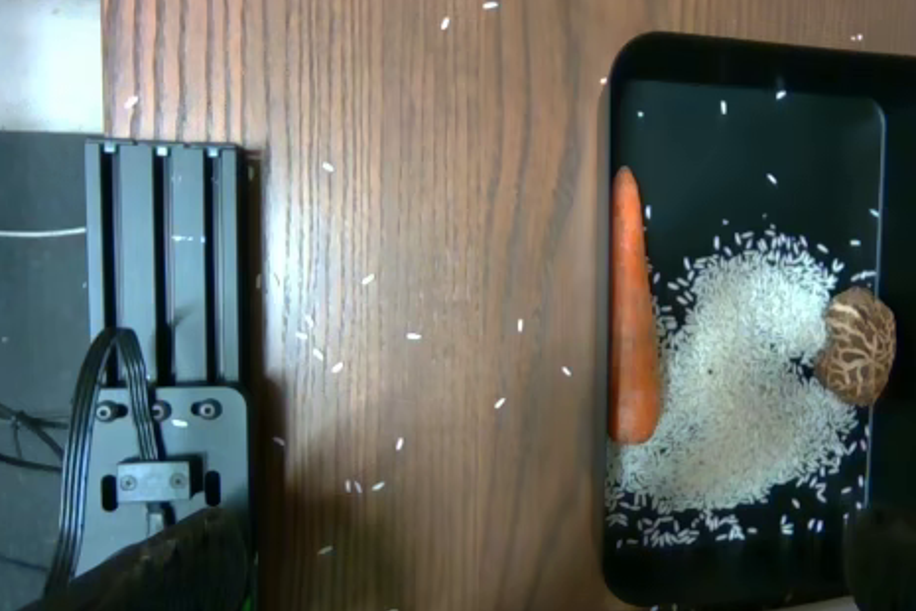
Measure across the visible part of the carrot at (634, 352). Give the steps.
Physical size: about 12.6 cm
Opposite edges: (634, 442), (636, 186)
Size in the image = sqrt((636 - 634)^2 + (442 - 186)^2) = 256 px
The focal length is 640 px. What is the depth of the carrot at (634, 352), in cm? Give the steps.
Distance = focal length * physical size / size in the image = 640 * 12.6 / 256 = 31.5 cm
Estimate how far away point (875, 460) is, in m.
0.37
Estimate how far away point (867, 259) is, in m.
0.36
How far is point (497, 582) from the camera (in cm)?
33.3
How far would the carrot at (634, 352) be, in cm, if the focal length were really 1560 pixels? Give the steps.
Distance = focal length * physical size / size in the image = 1560 * 12.6 / 256 = 76.8 cm
